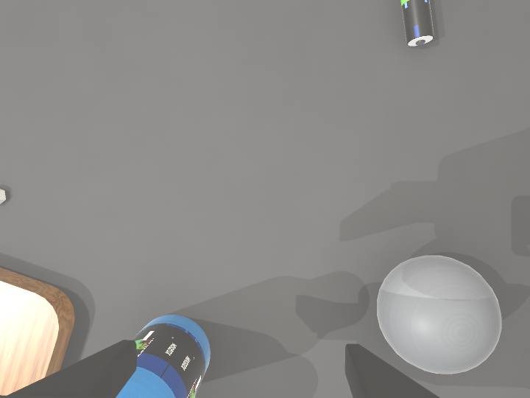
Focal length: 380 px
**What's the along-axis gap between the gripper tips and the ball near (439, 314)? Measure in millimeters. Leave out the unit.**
42

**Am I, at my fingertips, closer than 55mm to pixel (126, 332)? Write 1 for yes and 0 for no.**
0

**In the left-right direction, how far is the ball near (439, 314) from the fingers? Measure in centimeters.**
8.3 to the right

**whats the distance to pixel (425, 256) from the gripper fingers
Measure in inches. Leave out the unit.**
4.4

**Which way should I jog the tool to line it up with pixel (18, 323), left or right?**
left

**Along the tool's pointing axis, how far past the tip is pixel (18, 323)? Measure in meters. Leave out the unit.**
0.093

